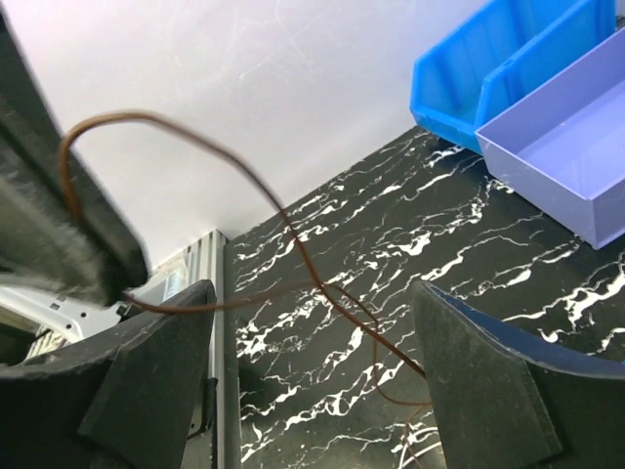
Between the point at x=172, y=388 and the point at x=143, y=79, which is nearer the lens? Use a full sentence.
Of the two, the point at x=143, y=79 and the point at x=172, y=388, the one nearest the camera is the point at x=172, y=388.
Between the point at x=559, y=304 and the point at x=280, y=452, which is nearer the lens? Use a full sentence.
Of the two, the point at x=280, y=452 and the point at x=559, y=304, the one nearest the camera is the point at x=559, y=304.
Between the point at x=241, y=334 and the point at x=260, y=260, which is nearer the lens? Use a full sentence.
Of the two, the point at x=260, y=260 and the point at x=241, y=334, the one nearest the camera is the point at x=241, y=334.
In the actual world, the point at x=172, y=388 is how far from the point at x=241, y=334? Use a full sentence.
distance from the point at x=172, y=388 to the point at x=241, y=334 is roughly 47.0 centimeters
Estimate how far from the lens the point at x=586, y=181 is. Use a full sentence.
The point at x=586, y=181 sits 41.0 centimeters from the camera.
